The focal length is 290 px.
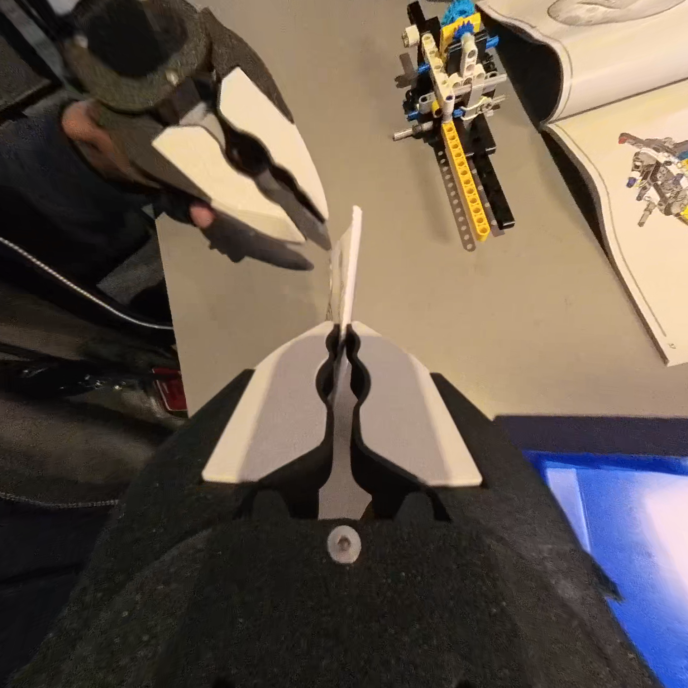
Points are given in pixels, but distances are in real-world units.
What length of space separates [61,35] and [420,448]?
250mm

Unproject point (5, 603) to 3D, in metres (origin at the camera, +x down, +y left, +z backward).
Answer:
(0.135, 0.176, -0.150)

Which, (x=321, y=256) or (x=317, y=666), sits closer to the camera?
(x=317, y=666)

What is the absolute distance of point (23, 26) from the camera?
122.2 centimetres

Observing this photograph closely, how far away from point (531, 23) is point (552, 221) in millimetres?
155

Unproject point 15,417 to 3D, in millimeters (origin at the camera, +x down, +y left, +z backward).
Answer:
(47, 206, -182)

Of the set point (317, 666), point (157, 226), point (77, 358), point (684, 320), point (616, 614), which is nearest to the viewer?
point (317, 666)

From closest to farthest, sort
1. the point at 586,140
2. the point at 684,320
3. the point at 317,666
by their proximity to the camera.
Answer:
the point at 317,666
the point at 684,320
the point at 586,140

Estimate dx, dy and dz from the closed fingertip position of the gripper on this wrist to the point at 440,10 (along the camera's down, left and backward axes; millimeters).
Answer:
(-308, -92, -130)

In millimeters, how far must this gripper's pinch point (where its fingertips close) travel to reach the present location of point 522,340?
128

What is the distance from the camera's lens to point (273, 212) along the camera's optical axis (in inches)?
6.67

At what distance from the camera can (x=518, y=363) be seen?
189mm

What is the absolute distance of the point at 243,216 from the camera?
0.17 m

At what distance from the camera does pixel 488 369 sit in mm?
191

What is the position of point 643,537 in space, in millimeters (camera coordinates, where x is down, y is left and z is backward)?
(104, -162, -156)

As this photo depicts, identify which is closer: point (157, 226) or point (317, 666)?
point (317, 666)

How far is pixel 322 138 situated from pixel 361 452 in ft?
0.95

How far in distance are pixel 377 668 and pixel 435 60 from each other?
0.31 m

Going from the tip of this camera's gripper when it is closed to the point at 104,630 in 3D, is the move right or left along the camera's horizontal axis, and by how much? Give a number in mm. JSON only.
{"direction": "left", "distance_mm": 33}

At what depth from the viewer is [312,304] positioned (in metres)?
0.23

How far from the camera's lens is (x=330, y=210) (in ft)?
0.80

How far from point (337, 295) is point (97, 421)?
0.678 ft

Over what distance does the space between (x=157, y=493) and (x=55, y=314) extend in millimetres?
272

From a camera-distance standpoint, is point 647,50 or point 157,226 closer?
point 647,50

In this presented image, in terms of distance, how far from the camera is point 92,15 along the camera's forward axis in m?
0.14

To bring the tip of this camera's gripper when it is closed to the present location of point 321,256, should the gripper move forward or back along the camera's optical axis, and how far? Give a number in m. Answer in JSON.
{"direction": "forward", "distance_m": 0.090}

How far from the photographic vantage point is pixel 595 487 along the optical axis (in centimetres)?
16.5
